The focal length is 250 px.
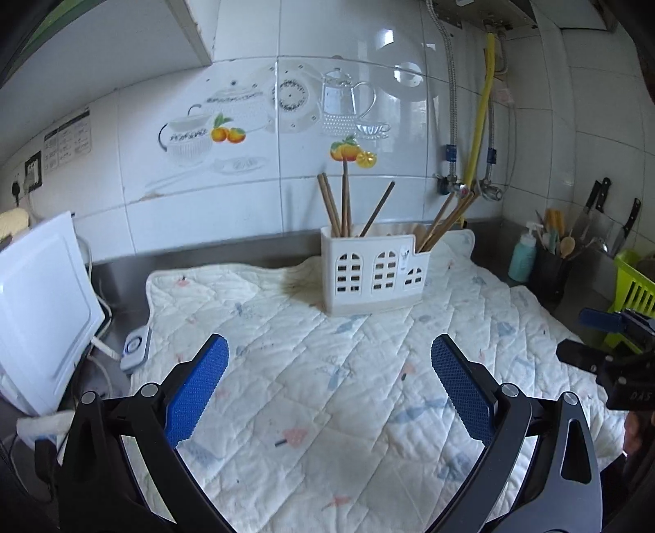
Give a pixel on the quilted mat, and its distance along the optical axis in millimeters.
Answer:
[328,369], 325 millimeters

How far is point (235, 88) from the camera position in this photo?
1.165 ft

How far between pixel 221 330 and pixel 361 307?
0.25 metres

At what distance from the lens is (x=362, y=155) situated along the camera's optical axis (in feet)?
1.57

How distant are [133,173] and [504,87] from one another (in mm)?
933

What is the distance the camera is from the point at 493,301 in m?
0.45

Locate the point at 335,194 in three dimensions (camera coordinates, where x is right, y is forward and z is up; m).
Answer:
(0.012, 0.500, 0.142)

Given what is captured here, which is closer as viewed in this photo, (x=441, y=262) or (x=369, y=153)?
(x=369, y=153)

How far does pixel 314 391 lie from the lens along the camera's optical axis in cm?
29.0

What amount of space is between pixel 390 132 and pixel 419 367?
1.478 ft

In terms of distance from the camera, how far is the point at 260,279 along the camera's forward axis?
0.48 meters

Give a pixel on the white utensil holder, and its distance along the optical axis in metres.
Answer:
(375, 271), 0.411 metres

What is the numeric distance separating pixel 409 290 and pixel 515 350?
0.23m

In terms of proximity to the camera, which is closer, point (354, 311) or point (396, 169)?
point (354, 311)

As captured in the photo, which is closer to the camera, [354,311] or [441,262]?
[354,311]

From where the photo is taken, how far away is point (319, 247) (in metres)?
0.51

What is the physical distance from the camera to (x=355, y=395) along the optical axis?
285 mm

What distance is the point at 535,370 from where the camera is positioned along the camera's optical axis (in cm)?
27.0

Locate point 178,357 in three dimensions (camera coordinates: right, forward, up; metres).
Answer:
(-0.237, 0.325, -0.145)
